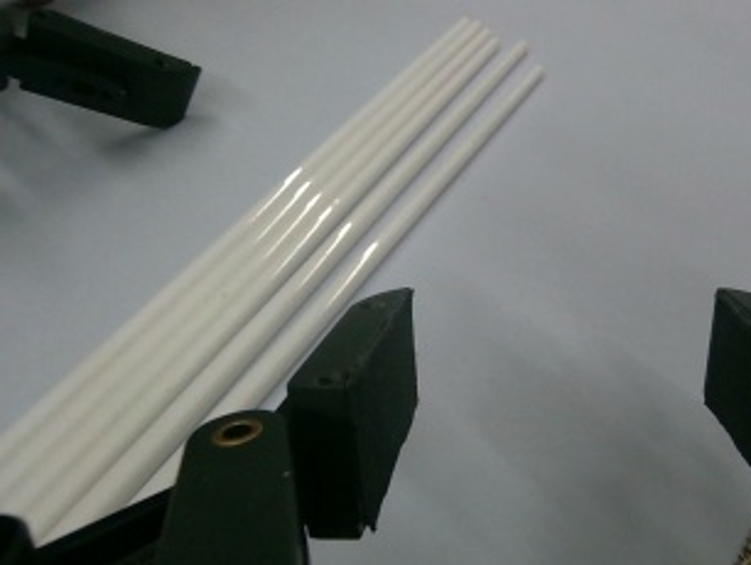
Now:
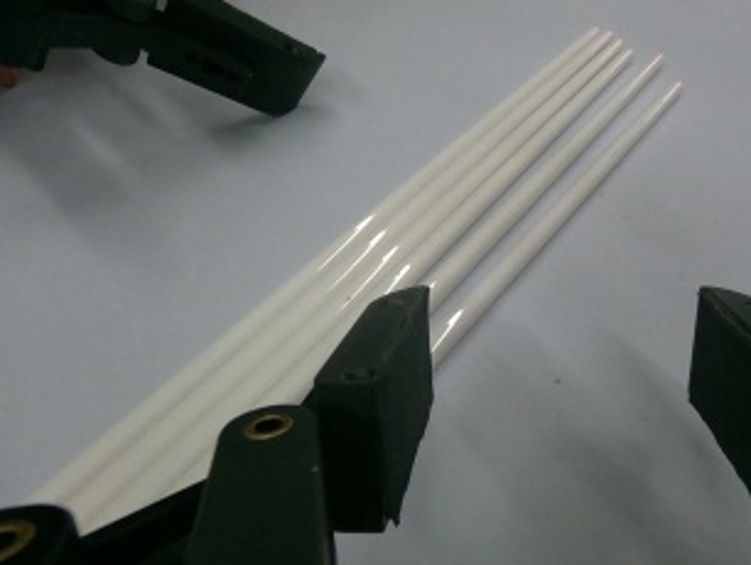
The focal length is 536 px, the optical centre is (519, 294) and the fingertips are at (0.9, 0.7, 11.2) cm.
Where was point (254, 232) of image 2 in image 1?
[144, 239]
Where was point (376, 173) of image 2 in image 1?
[259, 172]
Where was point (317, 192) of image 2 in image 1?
[204, 195]
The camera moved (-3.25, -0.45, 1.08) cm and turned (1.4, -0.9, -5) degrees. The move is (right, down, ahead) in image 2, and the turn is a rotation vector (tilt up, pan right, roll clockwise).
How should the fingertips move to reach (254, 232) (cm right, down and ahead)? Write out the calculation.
Same point in image 1: (144, 239)
Lens distortion: small
Corrected for the turn = (144, 239) rotated by (-1.4, 0.9, 5) degrees = (163, 221)
Shift in x = 163 - 254 = -91 px
Pixels from centre = 163 - 519 = -356 px
Depth = (focal length * move right - pixels from centre * move ahead) / shift = (536 * (-3.25) - (-356) * 1.08) / (-91) = (-1742 - (-384.48)) / (-91) = -1357.52 / (-91) = 14.9 cm
Right of the camera = (x - centre x) * depth / focal length = (254 - 519) * 14.9 / 536 = -7.4 cm
Down from the camera = (y - centre y) * depth / focal length = (232 - 294) * 14.9 / 536 = -1.7 cm
From the fingertips = (right, down, depth) - fingertips = (-7.4, -1.7, 14.9) - (0.9, 0.7, 11.2) = (-8.3, -2.4, 3.7) cm
Between the fingers? no
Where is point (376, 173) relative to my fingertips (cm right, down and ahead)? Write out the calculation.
Same point in image 1: (259, 172)
Lens distortion: small
Corrected for the turn = (259, 172) rotated by (-1.4, 0.9, 5) degrees = (282, 165)
Shift in x = 282 - 376 = -94 px
Pixels from centre = 282 - 519 = -237 px
Depth = (focal length * move right - pixels from centre * move ahead) / shift = (536 * (-3.25) - (-237) * 1.08) / (-94) = (-1742 - (-255.96)) / (-94) = -1486.04 / (-94) = 15.8 cm
Right of the camera = (x - centre x) * depth / focal length = (376 - 519) * 15.8 / 536 = -4.2 cm
Down from the camera = (y - centre y) * depth / focal length = (173 - 294) * 15.8 / 536 = -3.6 cm
From the fingertips = (right, down, depth) - fingertips = (-4.2, -3.6, 15.8) - (0.9, 0.7, 11.2) = (-5.1, -4.3, 4.6) cm
Between the fingers? no
